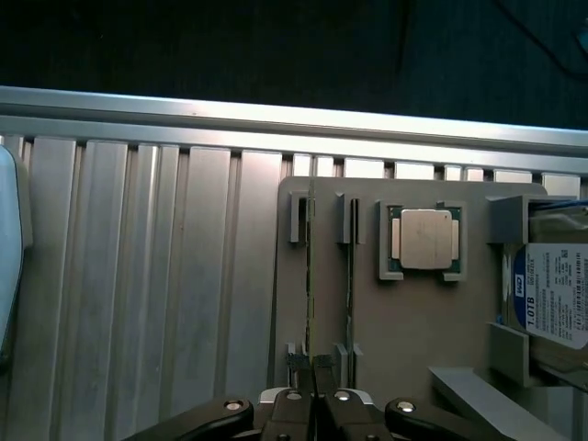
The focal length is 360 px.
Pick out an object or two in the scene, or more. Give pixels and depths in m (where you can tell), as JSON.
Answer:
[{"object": "square silver processor chip", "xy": [426, 238], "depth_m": 0.257}, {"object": "ram", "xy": [309, 277]}, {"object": "hard drive", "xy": [550, 293], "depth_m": 0.217}, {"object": "grey holder tray", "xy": [413, 322], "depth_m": 0.267}]

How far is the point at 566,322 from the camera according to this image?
0.673ft

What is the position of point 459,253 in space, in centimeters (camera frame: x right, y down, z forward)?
(12.1, 2.0, 26.1)

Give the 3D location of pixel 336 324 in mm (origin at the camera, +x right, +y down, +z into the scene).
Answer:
(32, 73, 265)

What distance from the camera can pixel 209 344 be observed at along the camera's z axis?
0.27 metres

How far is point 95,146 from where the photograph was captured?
0.904ft

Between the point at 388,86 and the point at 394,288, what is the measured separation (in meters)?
1.05

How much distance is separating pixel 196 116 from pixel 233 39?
3.314ft

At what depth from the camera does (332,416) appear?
87mm

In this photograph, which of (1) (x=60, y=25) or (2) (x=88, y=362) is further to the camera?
(1) (x=60, y=25)

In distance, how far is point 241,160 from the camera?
280 mm

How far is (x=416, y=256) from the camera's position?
10.09 inches

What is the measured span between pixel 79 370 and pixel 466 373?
0.29 metres

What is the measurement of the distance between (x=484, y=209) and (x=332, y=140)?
128 millimetres

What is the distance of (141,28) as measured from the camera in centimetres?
113.2

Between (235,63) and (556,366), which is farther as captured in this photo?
(235,63)

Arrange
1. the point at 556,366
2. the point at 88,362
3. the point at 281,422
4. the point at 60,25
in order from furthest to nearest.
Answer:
1. the point at 60,25
2. the point at 88,362
3. the point at 556,366
4. the point at 281,422

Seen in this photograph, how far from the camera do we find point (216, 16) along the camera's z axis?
114.7cm
